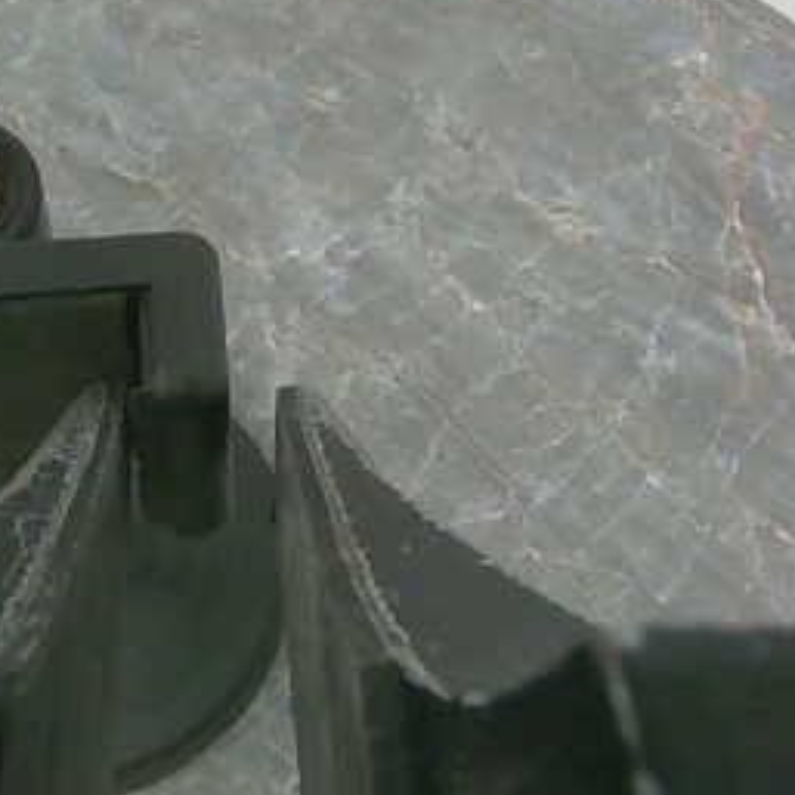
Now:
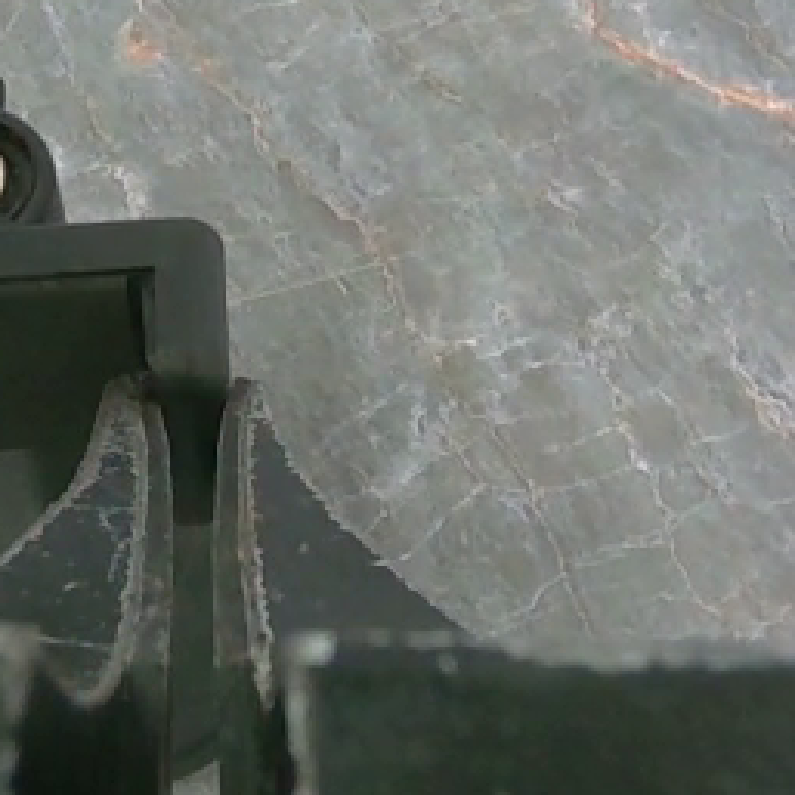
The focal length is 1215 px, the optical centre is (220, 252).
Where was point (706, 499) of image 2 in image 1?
[540, 316]
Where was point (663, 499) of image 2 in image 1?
[505, 329]
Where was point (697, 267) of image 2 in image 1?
[459, 124]
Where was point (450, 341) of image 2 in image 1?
[274, 258]
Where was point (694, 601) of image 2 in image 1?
[562, 404]
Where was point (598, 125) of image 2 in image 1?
[331, 29]
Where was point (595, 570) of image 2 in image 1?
[473, 409]
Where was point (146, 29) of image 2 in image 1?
out of view
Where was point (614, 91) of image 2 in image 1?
out of view
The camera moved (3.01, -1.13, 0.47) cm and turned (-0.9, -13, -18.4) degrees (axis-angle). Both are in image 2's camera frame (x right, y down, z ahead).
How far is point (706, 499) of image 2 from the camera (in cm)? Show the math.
In image 1: (540, 316)
Lens distortion: small
Without the rotation = (540, 316) rotated by (0.9, 13, 18.4) degrees = (815, 455)
Disparity in x = 815 - 706 = 109 px
Pixels from centre = 815 - 220 = 595 px
Depth = (focal length * move right - pixels from centre * move ahead) / disparity = (1215 * 3.01 - 595 * 0.47) / 109 = (3657.15 - 279.65) / 109 = 3377.5 / 109 = 31.0 cm
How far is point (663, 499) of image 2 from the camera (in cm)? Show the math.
In image 1: (505, 329)
Lens distortion: small
Without the rotation = (505, 329) rotated by (0.9, 13, 18.4) degrees = (771, 455)
Disparity in x = 771 - 663 = 108 px
Pixels from centre = 771 - 220 = 551 px
Depth = (focal length * move right - pixels from centre * move ahead) / disparity = (1215 * 3.01 - 551 * 0.47) / 108 = (3657.15 - 258.97) / 108 = 3398.18 / 108 = 31.5 cm
